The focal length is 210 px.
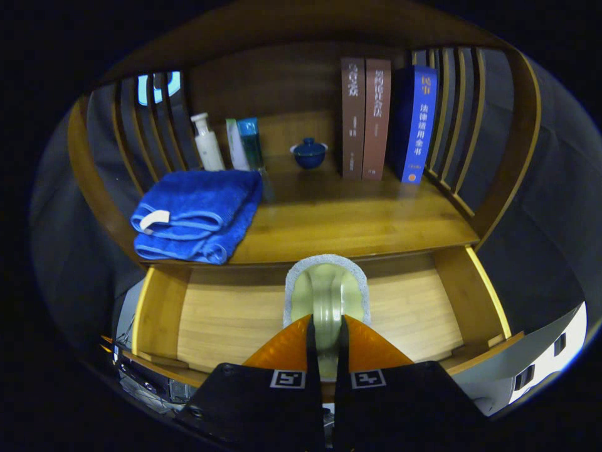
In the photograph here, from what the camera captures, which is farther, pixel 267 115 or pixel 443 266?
pixel 267 115

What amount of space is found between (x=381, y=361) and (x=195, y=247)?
0.241 m

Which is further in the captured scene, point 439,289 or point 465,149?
point 439,289

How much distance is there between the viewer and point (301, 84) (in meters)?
0.349

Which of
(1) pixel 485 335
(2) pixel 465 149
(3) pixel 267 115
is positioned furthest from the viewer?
(3) pixel 267 115

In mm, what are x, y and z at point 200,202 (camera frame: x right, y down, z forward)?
(-138, -37, 255)

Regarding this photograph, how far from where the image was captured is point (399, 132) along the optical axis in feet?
1.008

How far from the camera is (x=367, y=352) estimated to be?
0.257ft

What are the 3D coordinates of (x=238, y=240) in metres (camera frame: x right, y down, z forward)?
(-0.083, 0.022, 0.264)

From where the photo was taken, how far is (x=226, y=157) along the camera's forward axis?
48.1cm

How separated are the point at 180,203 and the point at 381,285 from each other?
35.2 centimetres

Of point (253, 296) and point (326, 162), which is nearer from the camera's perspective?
point (253, 296)

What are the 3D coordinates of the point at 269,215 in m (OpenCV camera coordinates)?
(-0.048, -0.019, 0.311)

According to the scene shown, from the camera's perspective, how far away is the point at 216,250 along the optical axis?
231 mm

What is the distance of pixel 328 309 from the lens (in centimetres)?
13.1

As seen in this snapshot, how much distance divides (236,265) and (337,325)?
0.164 metres

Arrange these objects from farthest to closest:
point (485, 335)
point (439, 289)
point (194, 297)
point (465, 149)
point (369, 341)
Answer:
point (194, 297)
point (439, 289)
point (465, 149)
point (485, 335)
point (369, 341)

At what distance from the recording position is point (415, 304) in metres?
0.275

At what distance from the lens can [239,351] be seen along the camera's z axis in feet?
0.831

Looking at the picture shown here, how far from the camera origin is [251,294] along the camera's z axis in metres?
0.327

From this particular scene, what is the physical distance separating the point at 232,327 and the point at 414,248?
306 millimetres

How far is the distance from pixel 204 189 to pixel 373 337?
0.971 ft

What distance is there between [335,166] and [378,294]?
304 millimetres
